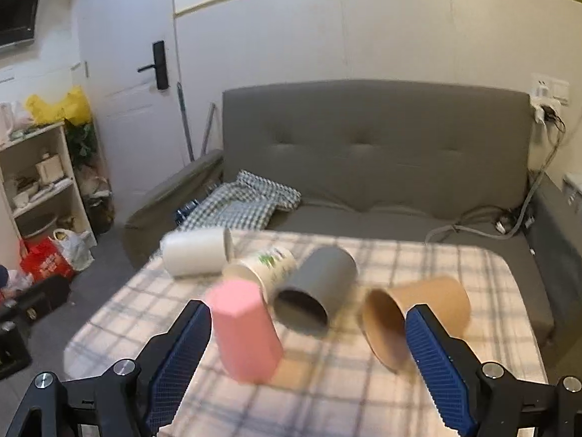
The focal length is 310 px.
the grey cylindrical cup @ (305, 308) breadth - 64mm.
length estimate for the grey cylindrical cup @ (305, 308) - 114mm.
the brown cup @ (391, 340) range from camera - 321mm.
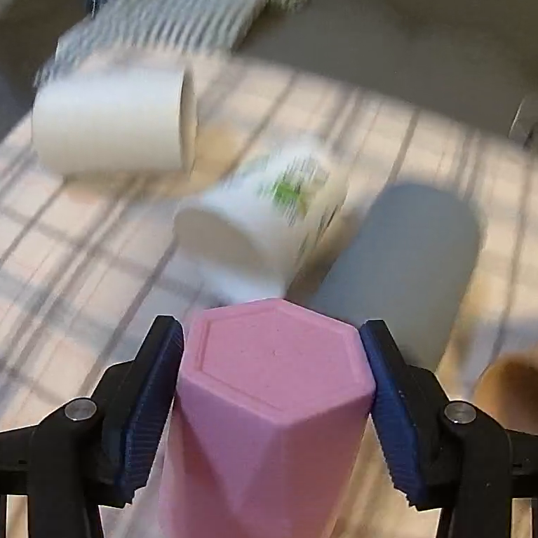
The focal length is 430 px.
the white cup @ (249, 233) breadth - 60mm.
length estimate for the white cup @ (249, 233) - 101mm.
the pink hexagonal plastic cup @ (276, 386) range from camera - 96mm.
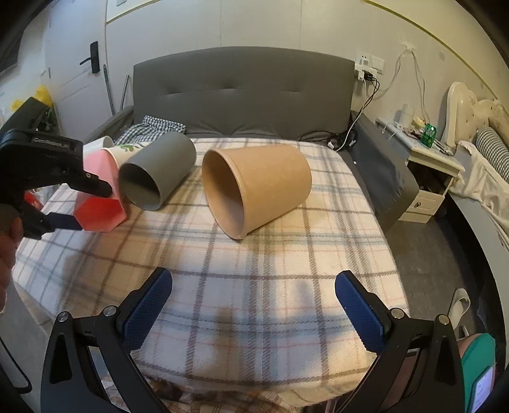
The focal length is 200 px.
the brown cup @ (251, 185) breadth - 73mm.
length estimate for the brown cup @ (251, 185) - 117mm.
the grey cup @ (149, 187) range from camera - 245mm.
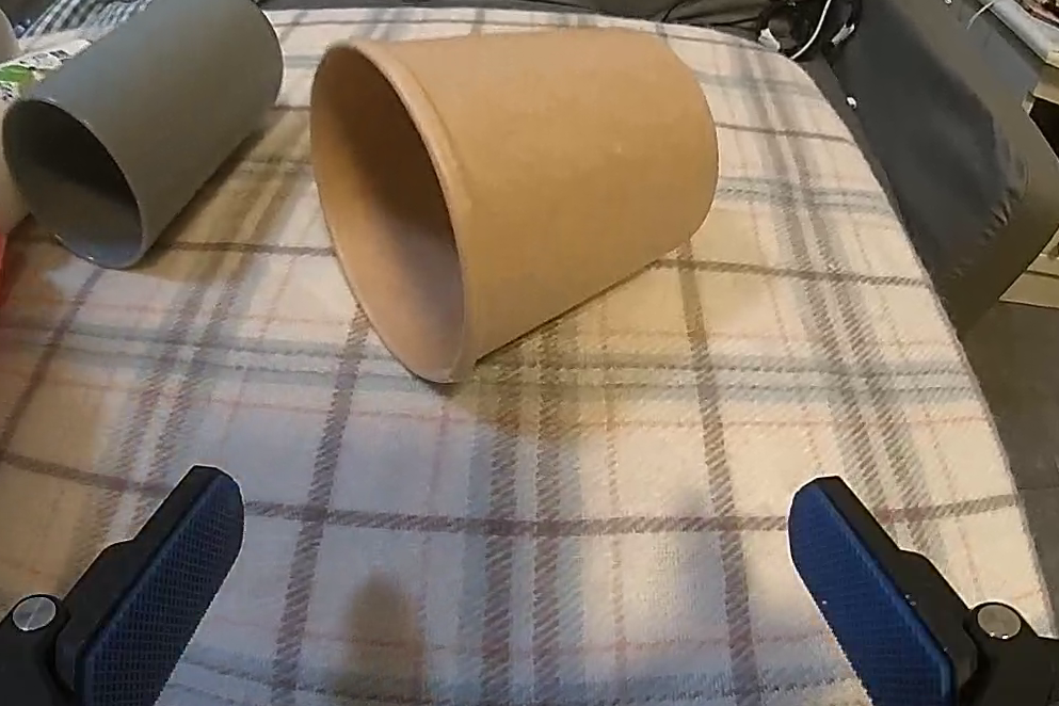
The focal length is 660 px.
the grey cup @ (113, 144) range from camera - 164mm.
